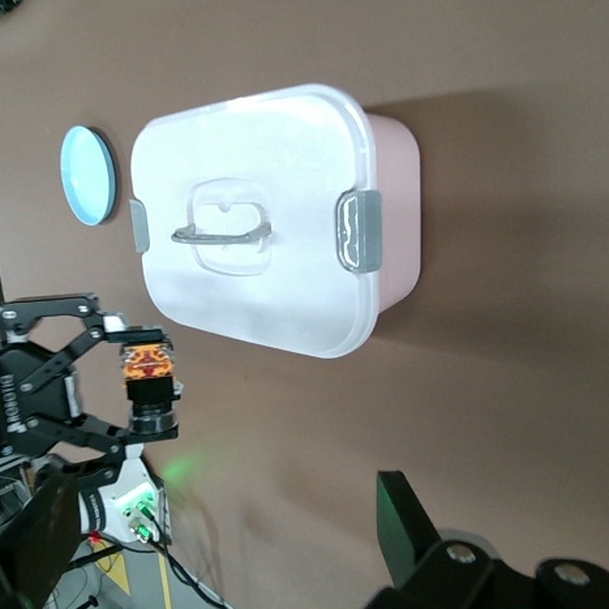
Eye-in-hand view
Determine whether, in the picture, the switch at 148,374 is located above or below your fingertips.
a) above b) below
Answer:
a) above
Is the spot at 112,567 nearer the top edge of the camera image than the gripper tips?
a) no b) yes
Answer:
a) no
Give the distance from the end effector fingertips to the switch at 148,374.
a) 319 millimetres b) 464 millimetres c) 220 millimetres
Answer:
c) 220 millimetres
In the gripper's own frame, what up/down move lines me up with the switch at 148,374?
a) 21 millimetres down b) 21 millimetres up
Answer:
a) 21 millimetres down
